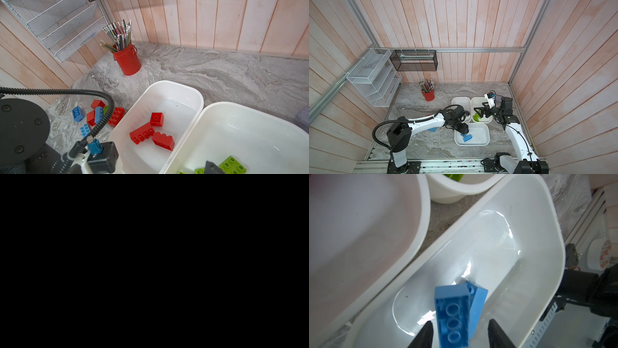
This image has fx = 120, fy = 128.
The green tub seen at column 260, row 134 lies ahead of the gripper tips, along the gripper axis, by 12.7 cm.
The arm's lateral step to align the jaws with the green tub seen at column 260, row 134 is 24.1 cm right.
